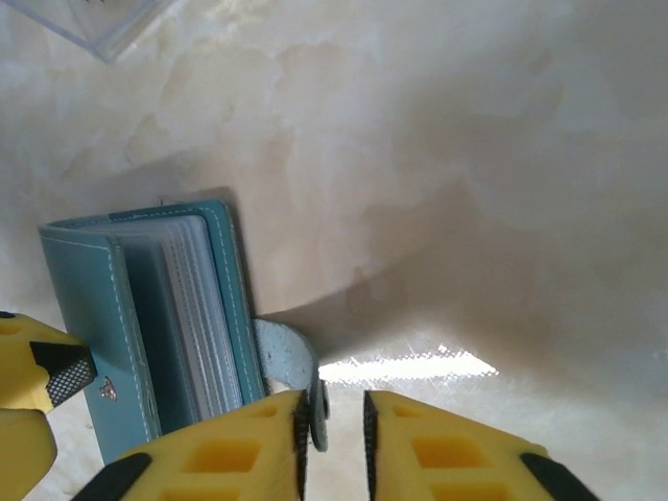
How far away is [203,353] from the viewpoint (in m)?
0.127

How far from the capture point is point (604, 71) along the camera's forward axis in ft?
0.279

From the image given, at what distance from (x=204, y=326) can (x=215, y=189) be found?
0.145 feet

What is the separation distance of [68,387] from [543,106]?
162mm

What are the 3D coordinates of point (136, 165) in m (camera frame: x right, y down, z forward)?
(-0.071, -0.032, 0.147)

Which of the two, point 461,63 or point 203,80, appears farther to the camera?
point 203,80

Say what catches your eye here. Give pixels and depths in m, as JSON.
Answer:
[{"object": "clasp strap", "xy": [280, 355], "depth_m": 0.135}]

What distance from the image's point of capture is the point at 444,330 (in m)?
0.113

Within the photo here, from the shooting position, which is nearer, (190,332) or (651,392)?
(651,392)

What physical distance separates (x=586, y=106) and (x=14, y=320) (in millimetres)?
182

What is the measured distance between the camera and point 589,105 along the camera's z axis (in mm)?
88

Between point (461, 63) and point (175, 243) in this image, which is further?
point (175, 243)

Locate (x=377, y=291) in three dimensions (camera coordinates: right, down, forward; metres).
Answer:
(0.012, 0.011, 0.119)

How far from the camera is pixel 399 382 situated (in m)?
0.123

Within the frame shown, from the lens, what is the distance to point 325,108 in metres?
0.113

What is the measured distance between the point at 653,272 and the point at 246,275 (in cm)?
11.1

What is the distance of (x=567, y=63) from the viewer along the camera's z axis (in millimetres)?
88

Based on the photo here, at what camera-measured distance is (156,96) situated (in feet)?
0.447
